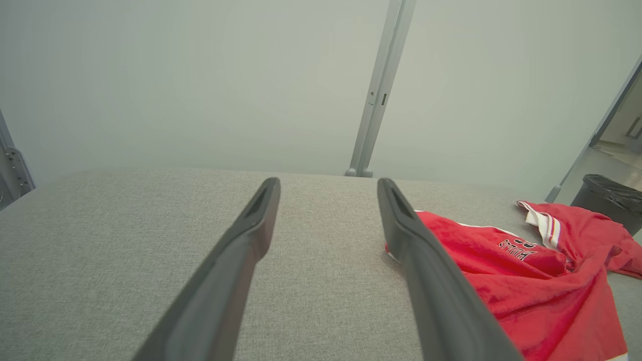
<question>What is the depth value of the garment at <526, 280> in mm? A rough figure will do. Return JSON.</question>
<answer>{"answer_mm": 258}</answer>
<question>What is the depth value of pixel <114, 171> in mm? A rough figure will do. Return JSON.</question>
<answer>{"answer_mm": 405}</answer>
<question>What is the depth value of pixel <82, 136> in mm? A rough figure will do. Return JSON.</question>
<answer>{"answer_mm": 642}</answer>
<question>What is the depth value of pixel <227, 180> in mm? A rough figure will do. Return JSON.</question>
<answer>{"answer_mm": 431}</answer>
